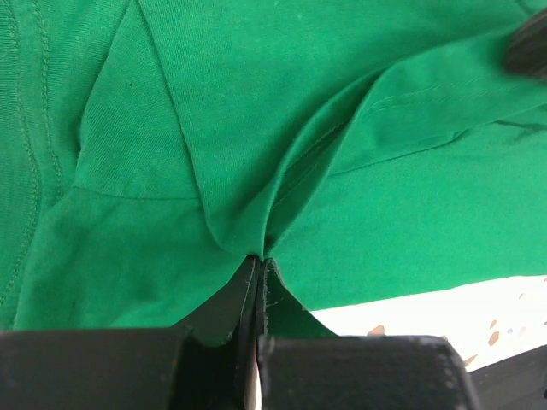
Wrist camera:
Could you check if the spot at pixel (351, 318) is closer to the camera than 20 inches? (yes/no) Answer: Yes
In this image, which is closer: the spot at pixel (202, 235) or the spot at pixel (222, 362)? Tell me briefly. Answer: The spot at pixel (222, 362), by the look of it.
Is the spot at pixel (389, 284) or the spot at pixel (416, 152) the nearer one? Tell me briefly. Answer: It's the spot at pixel (416, 152).
Nearer to camera: the spot at pixel (365, 108), or the spot at pixel (247, 295)? Tell me briefly. Answer: Pretty sure it's the spot at pixel (247, 295).
